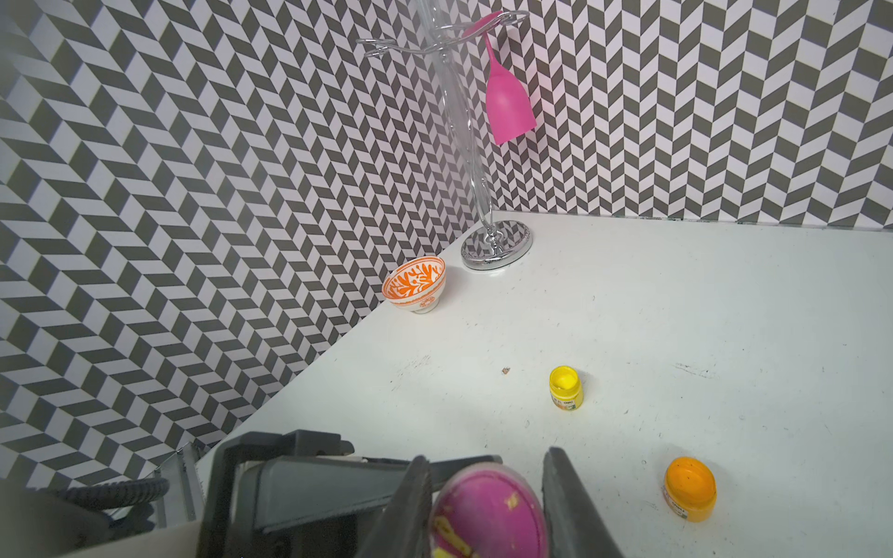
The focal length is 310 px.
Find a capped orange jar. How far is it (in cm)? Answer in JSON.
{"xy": [691, 488], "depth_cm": 23.0}
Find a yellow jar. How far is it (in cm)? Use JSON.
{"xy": [566, 390], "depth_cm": 31.7}
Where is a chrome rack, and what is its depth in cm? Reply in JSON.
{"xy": [495, 241], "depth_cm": 62.1}
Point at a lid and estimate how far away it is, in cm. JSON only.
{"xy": [488, 517], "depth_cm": 8.5}
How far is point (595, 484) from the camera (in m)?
0.275
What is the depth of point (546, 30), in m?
0.502
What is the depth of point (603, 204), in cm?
61.2
